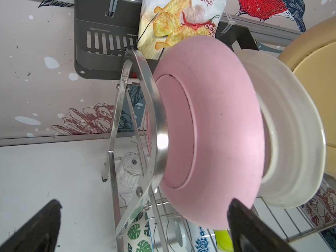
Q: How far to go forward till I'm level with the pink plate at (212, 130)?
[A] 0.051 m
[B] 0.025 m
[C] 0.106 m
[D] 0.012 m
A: [A] 0.051 m
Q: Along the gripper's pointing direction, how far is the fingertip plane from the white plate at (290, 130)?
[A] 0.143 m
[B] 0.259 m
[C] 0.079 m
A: [C] 0.079 m
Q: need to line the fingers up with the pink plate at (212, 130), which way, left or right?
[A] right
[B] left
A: [A] right
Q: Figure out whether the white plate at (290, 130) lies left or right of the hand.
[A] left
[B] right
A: [B] right
